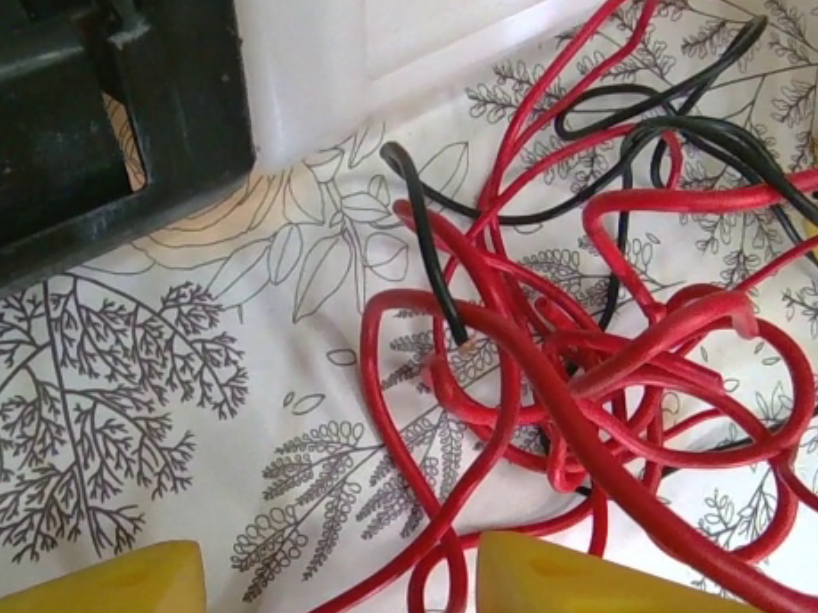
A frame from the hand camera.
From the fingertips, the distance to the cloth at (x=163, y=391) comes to 4.0 centimetres.
